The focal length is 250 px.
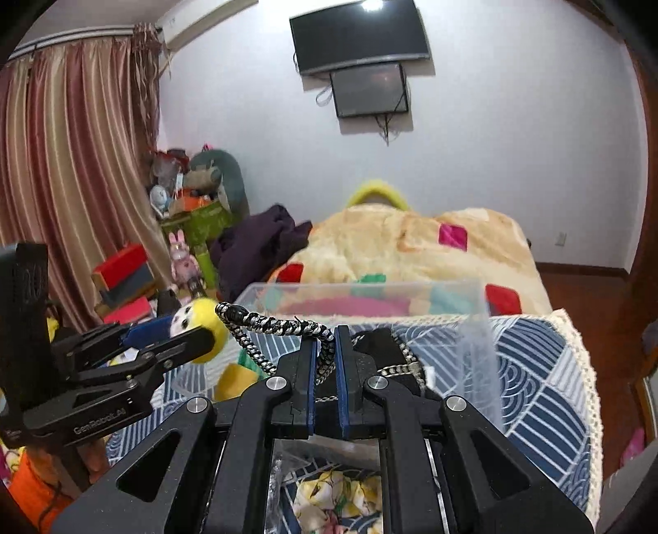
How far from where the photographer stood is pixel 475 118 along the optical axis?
1.00 metres

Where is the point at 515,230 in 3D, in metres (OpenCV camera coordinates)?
(0.584, -0.129, 0.594)

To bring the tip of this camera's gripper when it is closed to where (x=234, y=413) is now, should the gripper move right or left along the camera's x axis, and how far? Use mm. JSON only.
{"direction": "left", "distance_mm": 28}

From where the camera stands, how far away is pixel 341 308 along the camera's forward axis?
281 millimetres

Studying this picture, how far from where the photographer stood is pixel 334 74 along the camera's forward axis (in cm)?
107.4

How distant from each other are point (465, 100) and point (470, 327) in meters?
1.38

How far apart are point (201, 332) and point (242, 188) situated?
167.3 cm

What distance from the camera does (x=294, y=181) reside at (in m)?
1.59

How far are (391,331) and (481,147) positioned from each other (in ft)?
4.70

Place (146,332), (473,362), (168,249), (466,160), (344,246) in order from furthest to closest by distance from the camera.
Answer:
(168,249) > (466,160) > (344,246) > (473,362) > (146,332)

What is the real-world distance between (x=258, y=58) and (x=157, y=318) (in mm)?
1761

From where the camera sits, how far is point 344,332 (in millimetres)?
110

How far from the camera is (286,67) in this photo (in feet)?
3.84

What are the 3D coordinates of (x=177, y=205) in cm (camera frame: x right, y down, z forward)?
(-91.6, -43.0, 138.6)

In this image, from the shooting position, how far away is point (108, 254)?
4.265 feet

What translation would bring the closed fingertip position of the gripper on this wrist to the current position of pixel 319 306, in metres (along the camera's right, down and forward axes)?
(-0.003, 0.002, 0.159)

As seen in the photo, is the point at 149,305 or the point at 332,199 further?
the point at 332,199

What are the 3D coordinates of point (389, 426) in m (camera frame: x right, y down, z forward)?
(0.019, 0.043, 0.060)

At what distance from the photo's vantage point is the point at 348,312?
28.2 cm

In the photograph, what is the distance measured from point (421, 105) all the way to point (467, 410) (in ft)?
4.84

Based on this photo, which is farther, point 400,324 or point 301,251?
point 301,251

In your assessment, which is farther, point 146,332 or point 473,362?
point 473,362

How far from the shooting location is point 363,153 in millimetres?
1347

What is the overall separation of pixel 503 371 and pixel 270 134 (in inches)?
66.44

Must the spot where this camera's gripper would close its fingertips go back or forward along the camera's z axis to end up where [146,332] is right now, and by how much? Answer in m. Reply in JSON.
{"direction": "forward", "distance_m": 0.030}

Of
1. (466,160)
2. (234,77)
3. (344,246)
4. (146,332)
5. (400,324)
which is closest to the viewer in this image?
(146,332)

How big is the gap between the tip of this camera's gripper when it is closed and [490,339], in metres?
0.12
